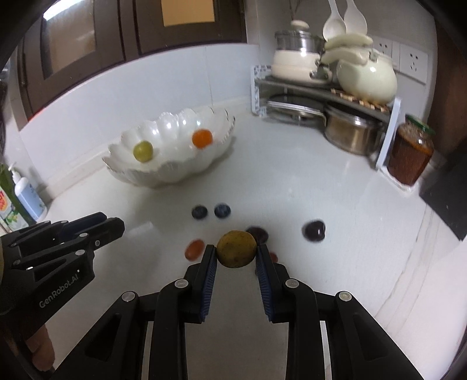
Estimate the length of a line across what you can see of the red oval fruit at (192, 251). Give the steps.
True size ≈ 3.0 cm
Opposite edges: (186, 258), (203, 240)
Size in the image = √((203 - 186)² + (258 - 240)²) = 25 px
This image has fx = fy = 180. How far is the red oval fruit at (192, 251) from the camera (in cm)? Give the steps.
Depth = focal length × true size / size in the image = 180 × 3.0 / 25 = 21.6 cm
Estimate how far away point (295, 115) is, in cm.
50.1
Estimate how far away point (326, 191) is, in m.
0.273
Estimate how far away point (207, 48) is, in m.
0.363
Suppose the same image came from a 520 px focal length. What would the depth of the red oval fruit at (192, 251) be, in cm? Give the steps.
Depth = focal length × true size / size in the image = 520 × 3.0 / 25 = 62.4 cm
